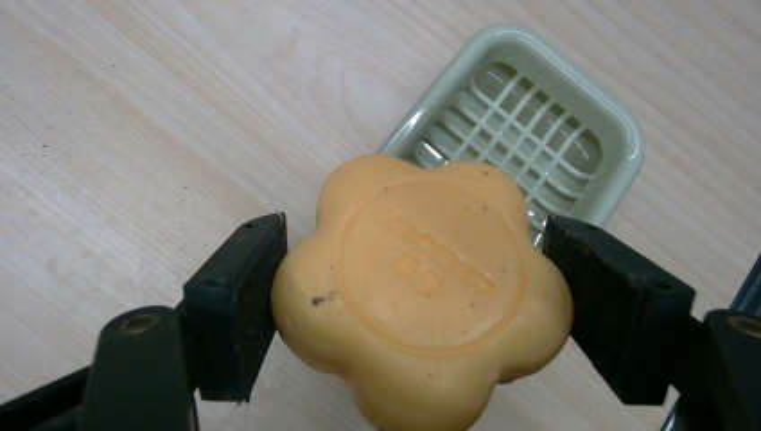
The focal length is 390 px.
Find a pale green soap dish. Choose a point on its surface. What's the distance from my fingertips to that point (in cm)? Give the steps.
Where the fingertips would meet: pixel (410, 238), depth: about 11.2 cm
Pale green soap dish: pixel (510, 112), depth: about 17.1 cm
Forward = object depth - fingertip depth = 17.1 - 11.2 = 5.9 cm
Right of the fingertips: about 4.9 cm
Down from the fingertips: about -5.2 cm
Distance = sqrt(forward^2 + right^2 + down^2) = sqrt(5.9^2 + 4.9^2 + (-5.2)^2) = 9.3 cm
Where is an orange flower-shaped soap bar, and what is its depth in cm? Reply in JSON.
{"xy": [420, 297], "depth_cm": 6.7}
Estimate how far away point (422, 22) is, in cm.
18.5
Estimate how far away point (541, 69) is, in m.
0.16
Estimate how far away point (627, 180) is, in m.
0.16
